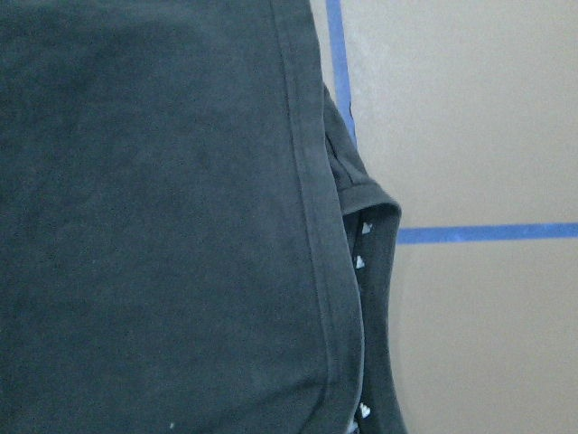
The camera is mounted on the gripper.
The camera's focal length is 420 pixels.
| the point at (529, 34) vs the point at (129, 98) farther | the point at (529, 34) |
| the point at (274, 371) depth (from camera) | 21 cm |
| the point at (325, 166) camera depth | 23 cm |
| the point at (271, 187) depth from viewpoint | 23 cm |
